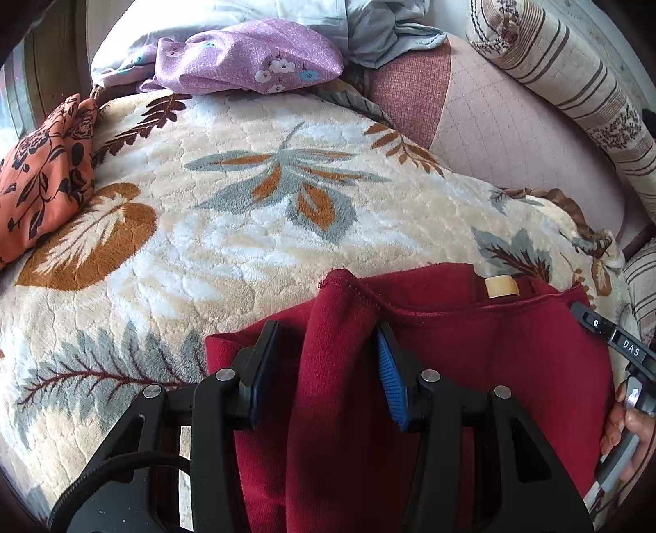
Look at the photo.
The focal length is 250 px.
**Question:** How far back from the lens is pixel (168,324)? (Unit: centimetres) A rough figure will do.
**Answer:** Approximately 12 centimetres

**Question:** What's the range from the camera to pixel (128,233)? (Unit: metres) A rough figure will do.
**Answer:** Approximately 0.14 metres

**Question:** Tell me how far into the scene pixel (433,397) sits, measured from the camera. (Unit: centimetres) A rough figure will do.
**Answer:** Approximately 7 centimetres

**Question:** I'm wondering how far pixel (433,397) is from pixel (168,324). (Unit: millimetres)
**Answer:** Approximately 132 millimetres

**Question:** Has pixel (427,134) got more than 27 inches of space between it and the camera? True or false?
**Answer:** False

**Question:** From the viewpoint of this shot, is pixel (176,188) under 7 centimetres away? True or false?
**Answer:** False

